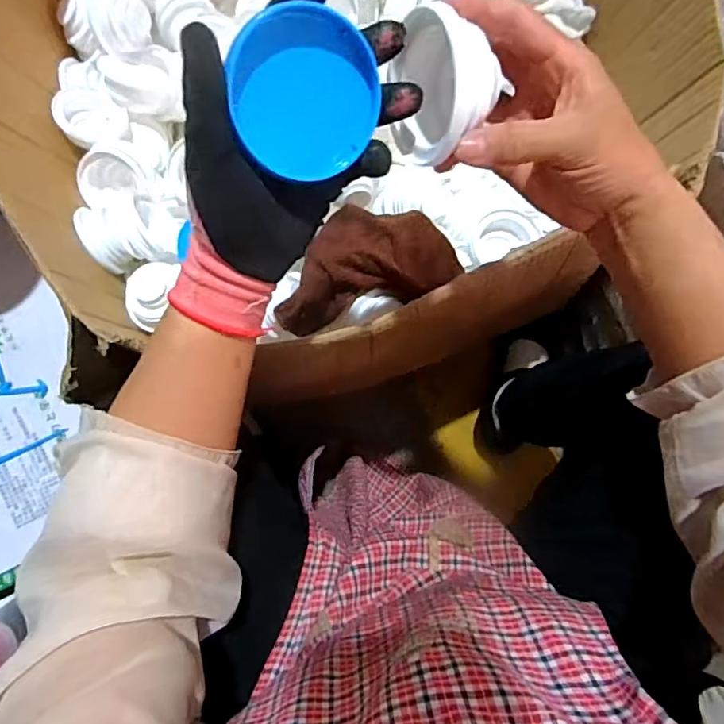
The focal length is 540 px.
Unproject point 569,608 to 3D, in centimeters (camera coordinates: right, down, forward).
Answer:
(12.7, 15.2, 33.5)

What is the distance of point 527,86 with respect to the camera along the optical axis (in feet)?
1.051

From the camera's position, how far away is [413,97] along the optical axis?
293 mm

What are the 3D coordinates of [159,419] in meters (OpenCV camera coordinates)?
(-0.124, 0.035, 0.323)

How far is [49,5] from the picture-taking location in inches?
22.86

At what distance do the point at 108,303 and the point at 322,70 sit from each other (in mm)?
320

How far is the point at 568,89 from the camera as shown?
0.294 metres

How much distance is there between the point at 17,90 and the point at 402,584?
23.32 inches

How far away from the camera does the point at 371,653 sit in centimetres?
32.7

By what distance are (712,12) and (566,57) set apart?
31.7cm

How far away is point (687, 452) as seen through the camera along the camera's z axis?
35.0cm

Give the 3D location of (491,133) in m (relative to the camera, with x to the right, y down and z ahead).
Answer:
(0.066, -0.117, 0.289)

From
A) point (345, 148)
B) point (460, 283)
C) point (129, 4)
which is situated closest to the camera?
point (345, 148)

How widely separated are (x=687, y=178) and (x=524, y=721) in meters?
0.449

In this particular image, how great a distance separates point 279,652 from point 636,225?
393mm

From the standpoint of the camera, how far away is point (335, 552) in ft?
1.600

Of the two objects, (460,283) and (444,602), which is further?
(460,283)

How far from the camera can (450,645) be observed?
29.2cm

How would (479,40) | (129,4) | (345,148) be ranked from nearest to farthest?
(479,40)
(345,148)
(129,4)

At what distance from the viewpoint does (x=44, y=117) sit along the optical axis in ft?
1.825

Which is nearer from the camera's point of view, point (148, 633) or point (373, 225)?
point (148, 633)

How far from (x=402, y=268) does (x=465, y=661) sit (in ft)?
1.168

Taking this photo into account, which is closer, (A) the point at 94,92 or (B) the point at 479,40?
(B) the point at 479,40
